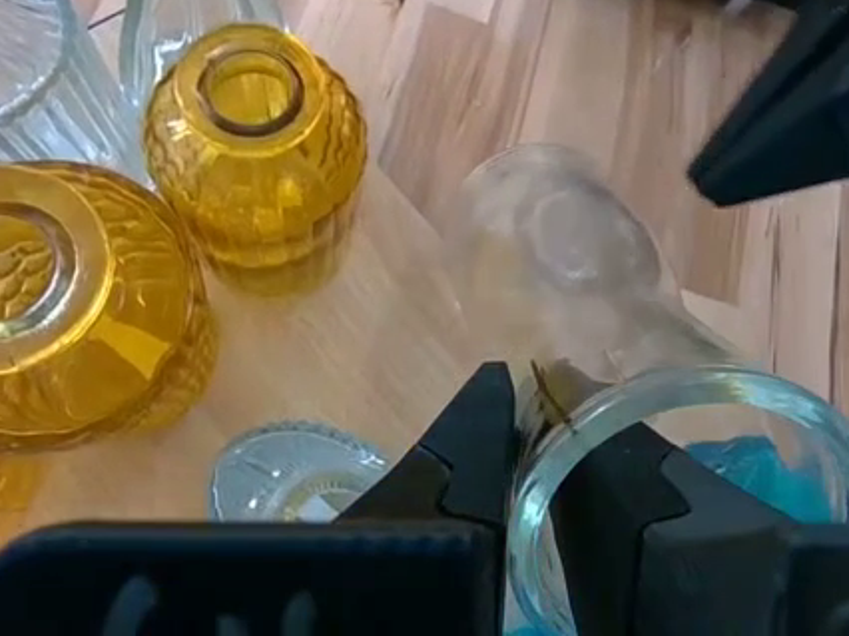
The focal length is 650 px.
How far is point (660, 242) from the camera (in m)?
0.336
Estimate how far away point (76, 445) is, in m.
0.152
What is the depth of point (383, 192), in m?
0.260
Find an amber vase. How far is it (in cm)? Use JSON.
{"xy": [38, 339], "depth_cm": 13.0}
